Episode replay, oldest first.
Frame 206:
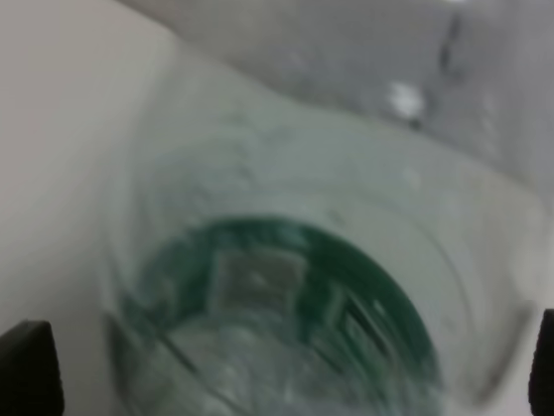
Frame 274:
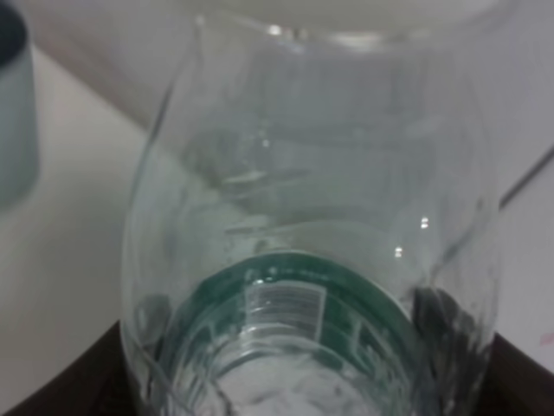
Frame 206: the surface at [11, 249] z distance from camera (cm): 18
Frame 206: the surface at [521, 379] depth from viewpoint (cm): 18
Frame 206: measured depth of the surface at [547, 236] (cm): 23
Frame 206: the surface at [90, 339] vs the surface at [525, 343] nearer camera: surface at [90, 339]
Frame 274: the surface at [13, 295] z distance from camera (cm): 29
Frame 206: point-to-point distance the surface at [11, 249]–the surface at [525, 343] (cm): 16
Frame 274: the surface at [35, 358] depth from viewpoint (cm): 27
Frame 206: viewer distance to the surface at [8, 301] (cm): 16
